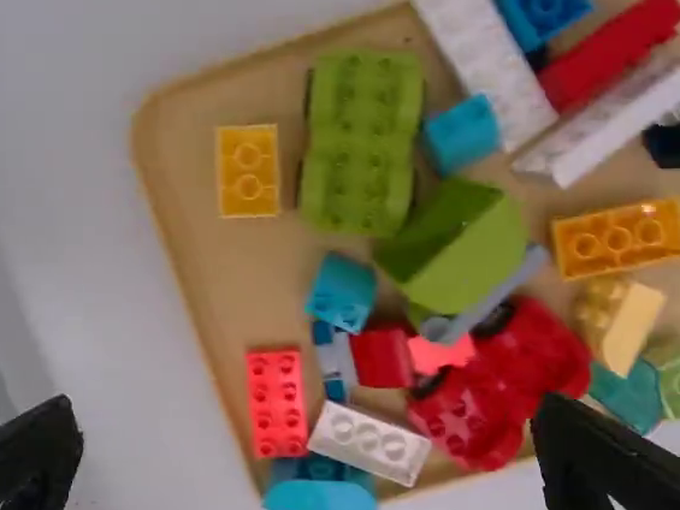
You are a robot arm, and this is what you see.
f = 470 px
Prompt: For alignment with the longer orange block at pixel (618,237), what lateral step should the arm take?
Response: 0.162 m right

Prompt: Given the gripper's current pointing direction, how far ahead of the fingertips is the longer orange block at pixel (618,237)?
Response: 0.150 m

Prompt: To get the tool pointing straight at the small yellow-orange block at pixel (248,171), which way do I go and by how much?
Response: 0.030 m left and 0.001 m up

Prompt: Would moving the gripper 0.37 m in its pointing direction leave it still before the small yellow-orange block at pixel (248,171)?
Response: No

